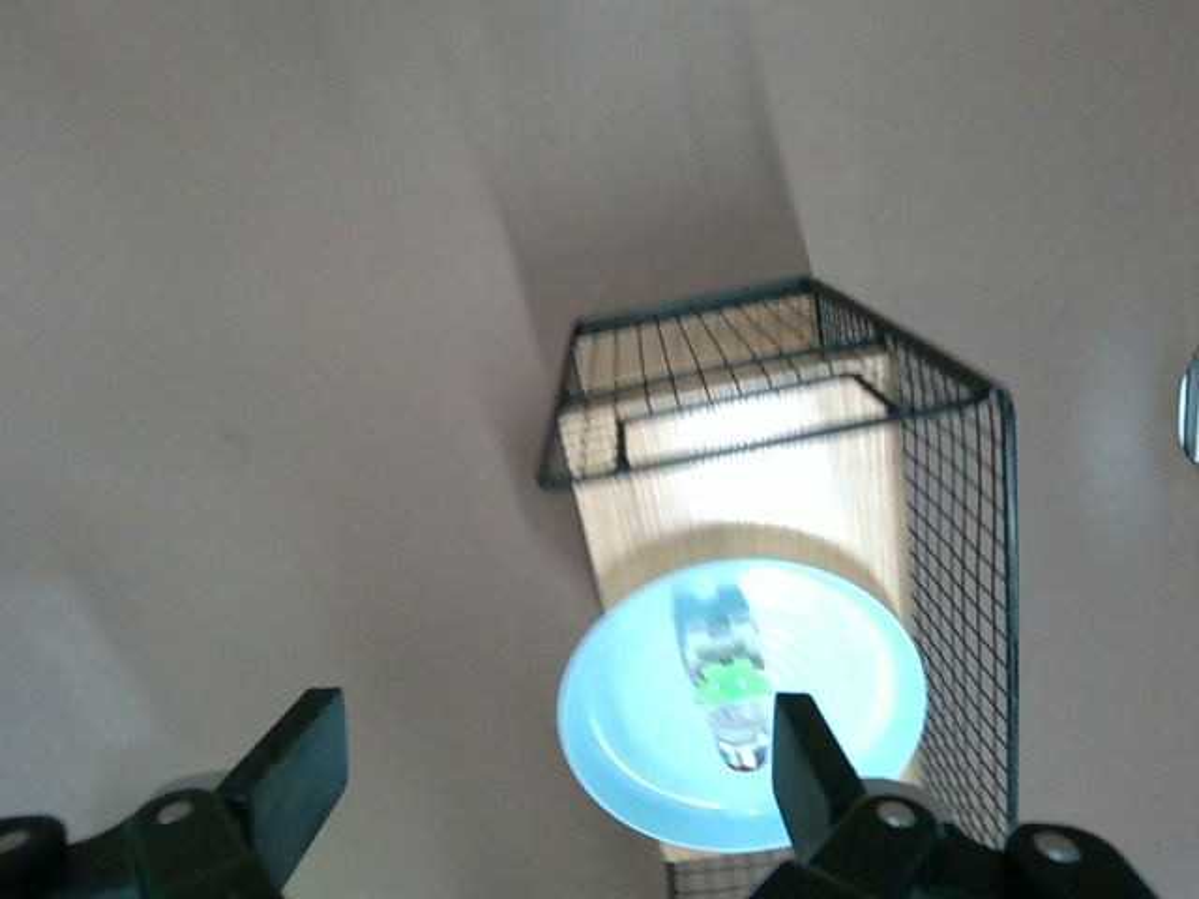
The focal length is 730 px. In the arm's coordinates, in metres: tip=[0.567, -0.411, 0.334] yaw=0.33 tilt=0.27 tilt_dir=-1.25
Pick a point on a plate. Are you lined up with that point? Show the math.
Plate: at (671, 682)
Where the gripper would land: (580, 481)
Error right in the image ≈ 0.043 m
Error up in the image ≈ -0.132 m
Image right, in the arm's axes = (cos(yaw), sin(yaw)) = (cos(0.33), sin(0.33)) = (0.946, 0.324)
Image up, in the arm's axes = (-sin(yaw), cos(yaw)) = (-0.324, 0.946)
Move = error right × image right + error up × image up = 0.043 × (0.946, 0.324) + (-0.132) × (-0.324, 0.946) = (0.083, -0.111) m
Target = tip + move = (0.567, -0.411) + (0.083, -0.111) = (0.650, -0.522) m
Distance to move = √(0.083² + (-0.111)²) = 0.139 m
Lined up (within 0.02 m)? 0.139 ≥ 0.02, so no
